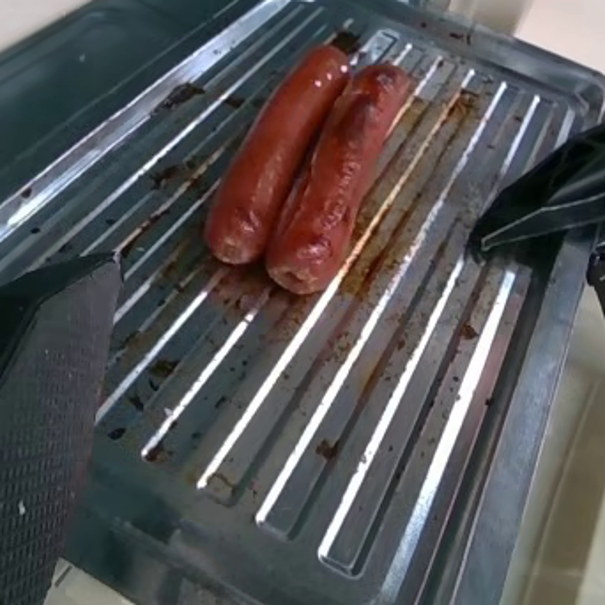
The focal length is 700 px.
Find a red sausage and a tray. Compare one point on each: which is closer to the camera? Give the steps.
Red sausage: pixel (310, 243), depth ~ 18.2 cm
Tray: pixel (298, 459), depth ~ 15.9 cm
Depths: 15.9 < 18.2
Closer to the camera: tray
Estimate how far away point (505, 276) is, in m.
0.195
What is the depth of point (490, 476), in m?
0.154
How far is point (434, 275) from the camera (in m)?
0.198
